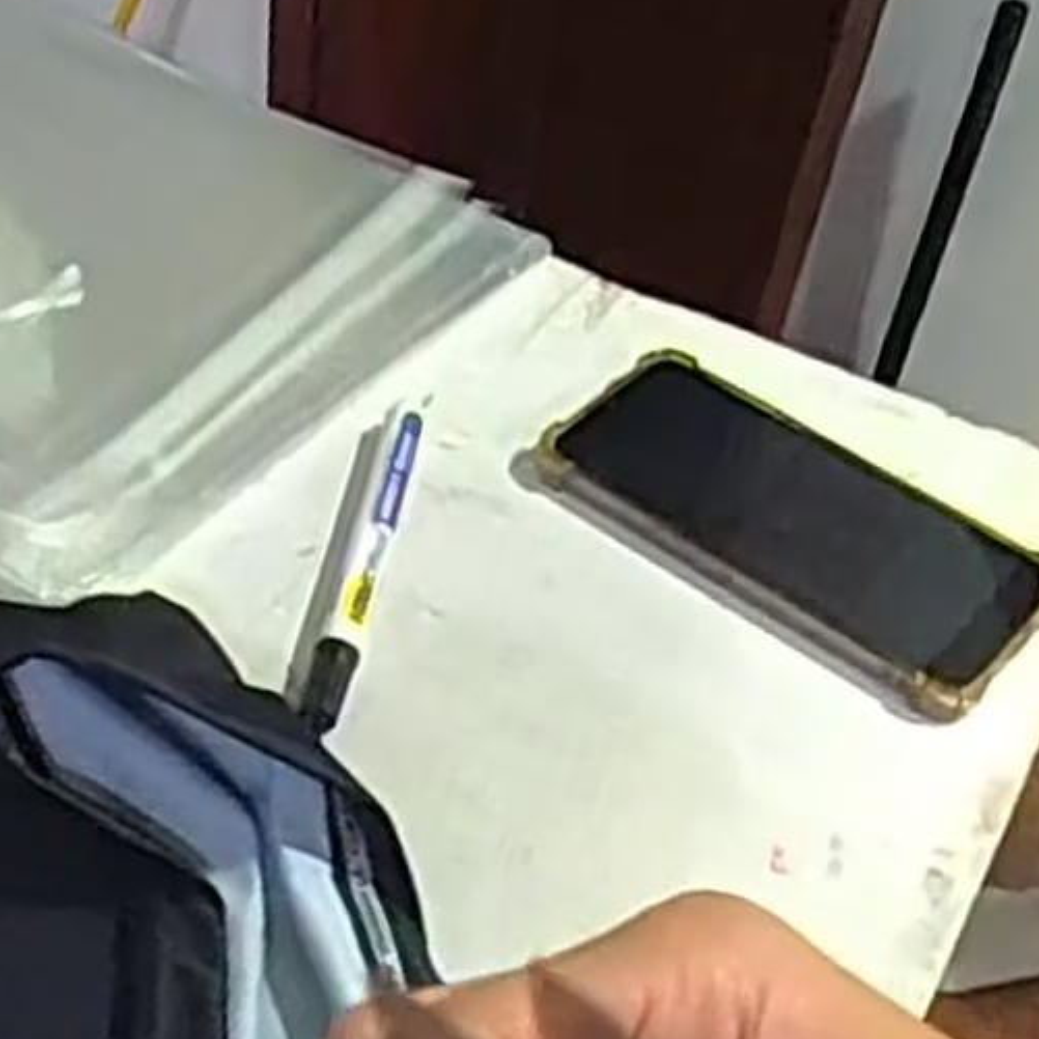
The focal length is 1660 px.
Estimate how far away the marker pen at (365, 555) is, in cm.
52.3
